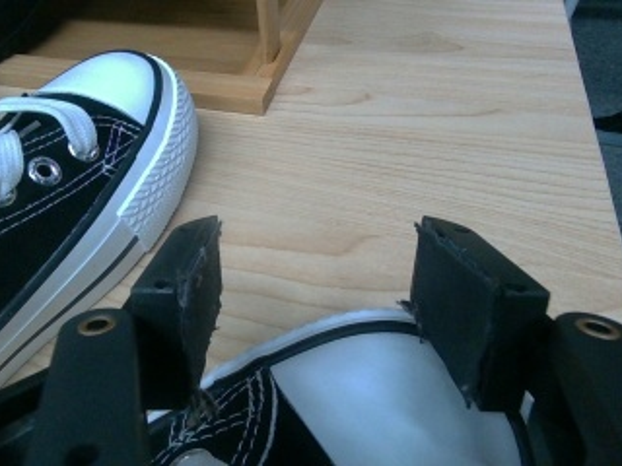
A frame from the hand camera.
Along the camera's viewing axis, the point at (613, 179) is 1.040 m out.
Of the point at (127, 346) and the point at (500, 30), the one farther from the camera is the point at (500, 30).
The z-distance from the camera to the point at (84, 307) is 0.145 m.
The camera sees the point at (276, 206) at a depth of 0.183 m.
